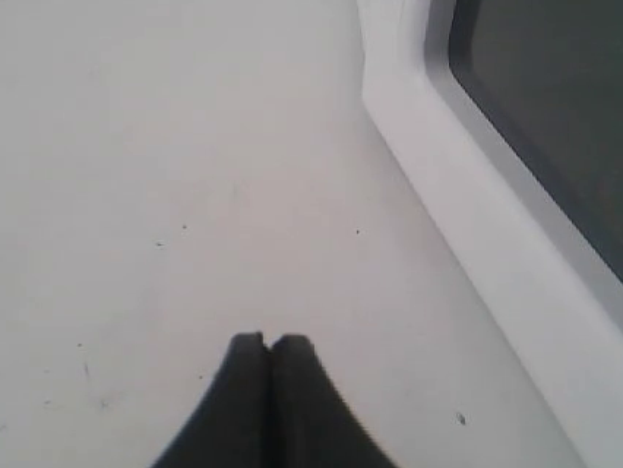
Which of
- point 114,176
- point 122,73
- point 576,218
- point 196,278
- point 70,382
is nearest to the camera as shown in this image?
point 576,218

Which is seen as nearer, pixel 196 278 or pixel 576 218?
pixel 576 218

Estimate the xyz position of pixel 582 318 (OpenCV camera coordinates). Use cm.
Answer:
(8.2, 2.5, 23.0)

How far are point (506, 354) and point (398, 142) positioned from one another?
0.116 meters

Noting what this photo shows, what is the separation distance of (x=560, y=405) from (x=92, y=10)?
0.382m

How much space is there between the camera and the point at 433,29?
1.041 ft

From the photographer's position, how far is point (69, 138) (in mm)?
379

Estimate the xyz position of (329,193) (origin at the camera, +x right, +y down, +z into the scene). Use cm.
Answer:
(0.9, -2.0, 35.6)

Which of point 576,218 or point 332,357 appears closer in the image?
point 576,218

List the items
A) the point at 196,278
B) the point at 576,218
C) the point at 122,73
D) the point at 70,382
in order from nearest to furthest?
1. the point at 576,218
2. the point at 70,382
3. the point at 196,278
4. the point at 122,73

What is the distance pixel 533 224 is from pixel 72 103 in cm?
27.0

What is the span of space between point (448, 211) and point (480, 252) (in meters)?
0.029

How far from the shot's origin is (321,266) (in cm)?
32.1

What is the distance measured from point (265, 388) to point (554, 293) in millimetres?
166

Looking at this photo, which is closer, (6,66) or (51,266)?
(51,266)

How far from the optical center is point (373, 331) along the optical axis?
297 mm

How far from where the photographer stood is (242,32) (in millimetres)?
462

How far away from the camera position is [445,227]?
323 millimetres

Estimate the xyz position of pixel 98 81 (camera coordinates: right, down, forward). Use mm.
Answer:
(-127, -91, 418)

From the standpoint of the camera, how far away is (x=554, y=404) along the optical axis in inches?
10.47

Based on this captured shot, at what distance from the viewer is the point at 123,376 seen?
0.276 meters

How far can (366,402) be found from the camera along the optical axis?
274 millimetres

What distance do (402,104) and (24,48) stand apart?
0.251 m
